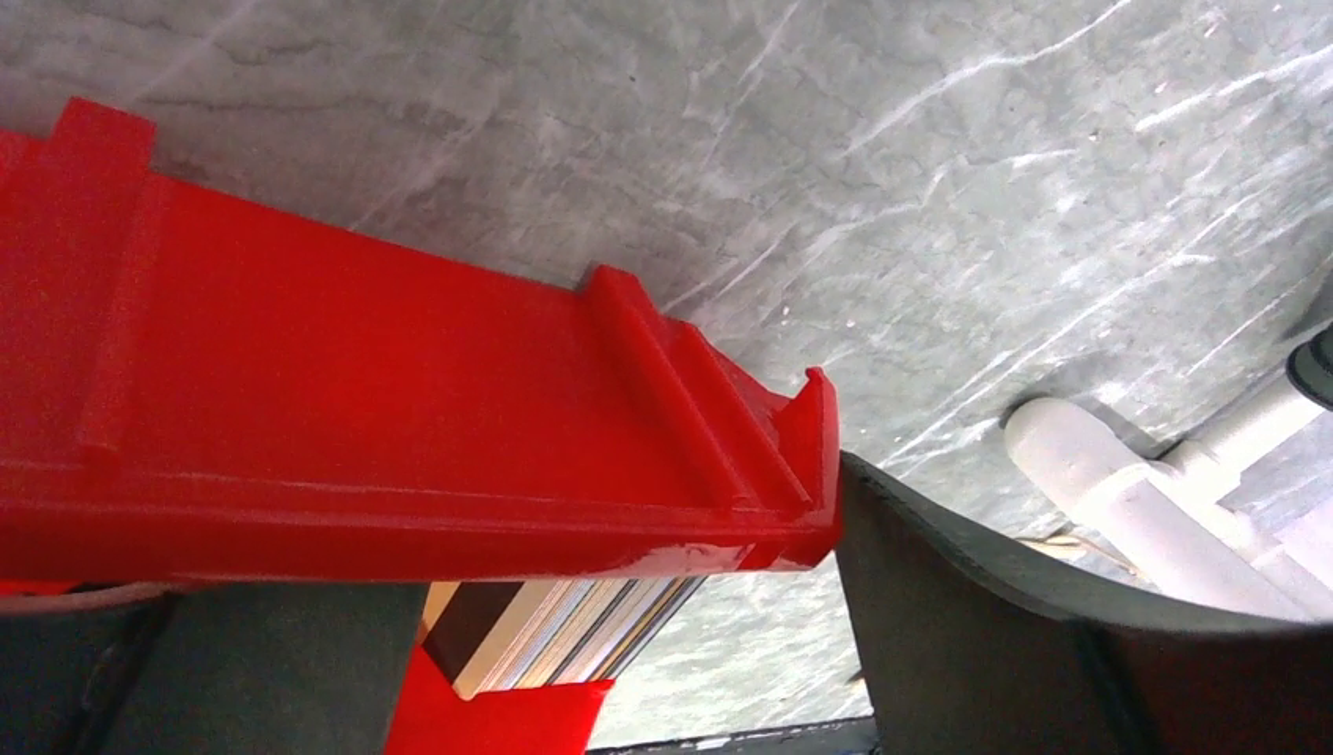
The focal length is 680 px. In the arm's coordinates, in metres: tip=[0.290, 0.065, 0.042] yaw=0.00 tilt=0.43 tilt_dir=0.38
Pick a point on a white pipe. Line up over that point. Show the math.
White pipe: at (1066, 449)
Where the gripper would land: (586, 364)
Error right in the image ≈ 0.176 m
Error up in the image ≈ -0.077 m
Image right, in the arm's axes = (cos(yaw), sin(yaw)) = (cos(0.00), sin(0.00)) = (1.000, 0.000)
Image up, in the arm's axes = (-sin(yaw), cos(yaw)) = (0.000, 1.000)
Move = error right × image right + error up × image up = 0.176 × (1.000, 0.000) + (-0.077) × (0.000, 1.000) = (0.176, -0.077) m
Goal = tip + move = (0.290, 0.065) + (0.176, -0.077) = (0.466, -0.012) m
Length of the move = √(0.176² + (-0.077)²) = 0.192 m
Already lined up (within 0.02 m)? 0.192 ≥ 0.02, so no
